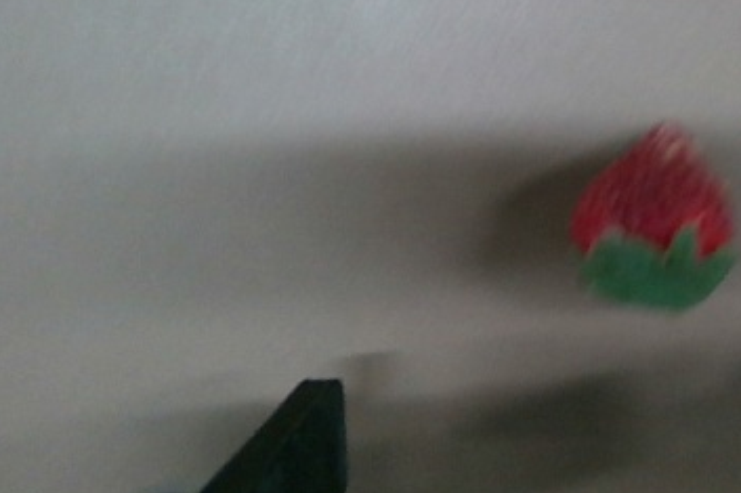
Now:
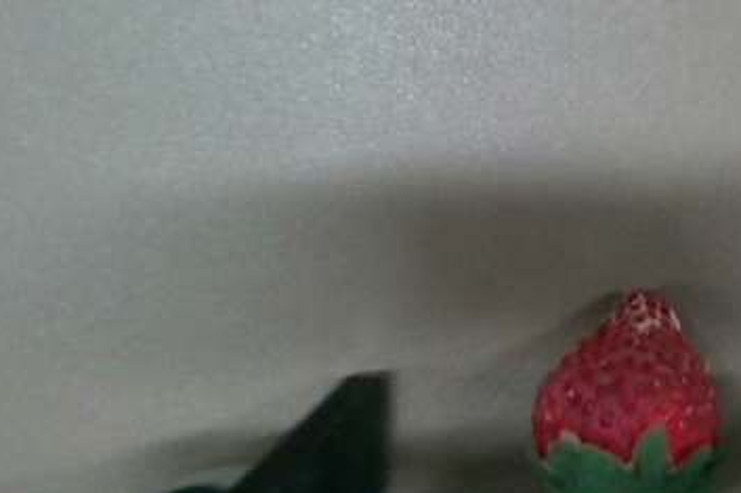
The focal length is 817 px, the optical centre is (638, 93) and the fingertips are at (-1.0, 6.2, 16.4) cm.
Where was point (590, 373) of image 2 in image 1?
[630, 181]
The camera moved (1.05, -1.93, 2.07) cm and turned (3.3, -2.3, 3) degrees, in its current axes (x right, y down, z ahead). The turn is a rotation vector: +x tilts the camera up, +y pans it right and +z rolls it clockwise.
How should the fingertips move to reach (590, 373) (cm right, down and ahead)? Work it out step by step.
Same point in image 1: (630, 181)
Lens distortion: small
Corrected for the turn = (630, 181) rotated by (-3.3, 2.3, -3) degrees = (669, 228)
Parallax in y = 228 - 373 = -145 px
Pixels from centre = 228 - 93 = 135 px
Depth = (focal length × move down - pixels from centre × move ahead) / parallax = (817 × (-1.93) - 135 × 2.07) / (-145) = (-1576.81 - 279.45) / (-145) = -1856.26 / (-145) = 12.8 cm
Right of the camera = (x - centre x) × depth / focal length = (590 - 638) × 12.8 / 817 = -0.8 cm
Down from the camera = (y - centre y) × depth / focal length = (373 - 93) × 12.8 / 817 = 4.4 cm
From the fingertips = (right, down, depth) - fingertips = (-0.8, 4.4, 12.8) - (-1.0, 6.2, 16.4) = (0.2, -1.8, -3.6) cm
Between the fingers? no
